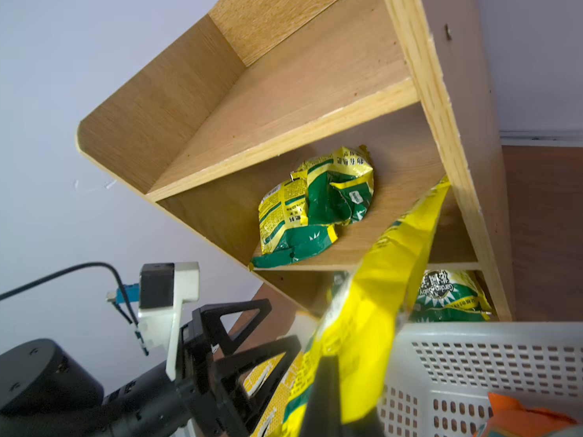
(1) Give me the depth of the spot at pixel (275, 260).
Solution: 13.5 in
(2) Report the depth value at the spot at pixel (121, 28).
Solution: 19.3 in
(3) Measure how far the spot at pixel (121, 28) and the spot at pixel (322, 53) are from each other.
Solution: 17.7 in
